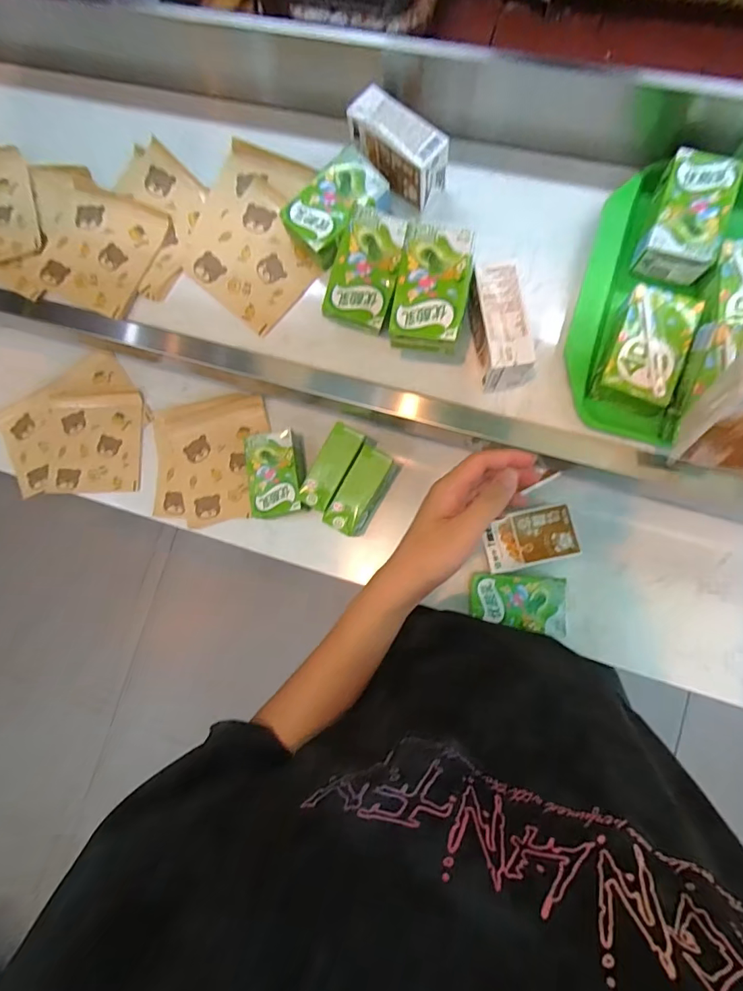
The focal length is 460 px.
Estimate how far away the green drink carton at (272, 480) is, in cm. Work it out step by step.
Opposite edges: (272, 432), (272, 518)
Physical size ≈ 11.4 cm
Apparent size = 518 − 432 = 86 px
Distance = focal length × physical size ÷ apparent size = 460 × 11.4 ÷ 86 = 61.0 cm
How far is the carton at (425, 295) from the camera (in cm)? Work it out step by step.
Opposite edges: (441, 227), (420, 349)
Physical size ≈ 11.9 cm
Apparent size = √((441 − 420)² + (349 − 227)²) = 124 px
Distance = focal length × physical size ÷ apparent size = 460 × 11.9 ÷ 124 = 44.1 cm
